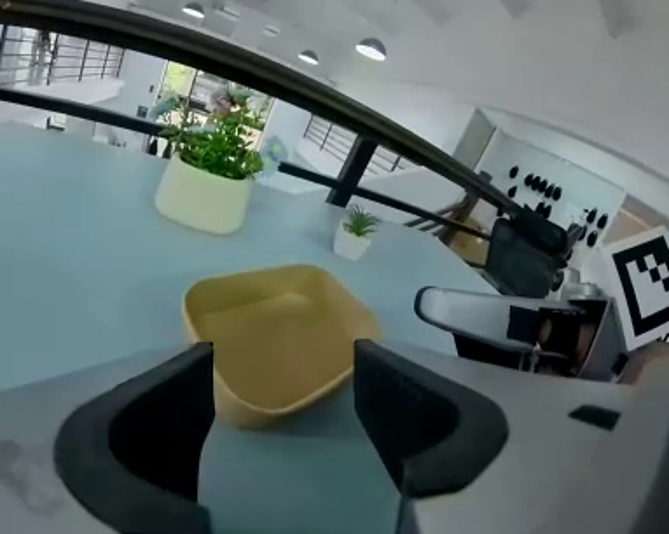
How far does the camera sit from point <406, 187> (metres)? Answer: 3.001 m
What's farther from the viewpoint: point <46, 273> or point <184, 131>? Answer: point <184, 131>
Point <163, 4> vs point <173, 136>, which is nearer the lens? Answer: point <173, 136>
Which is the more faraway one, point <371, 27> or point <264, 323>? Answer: point <371, 27>
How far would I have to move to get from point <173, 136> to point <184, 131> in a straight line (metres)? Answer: 0.017 m
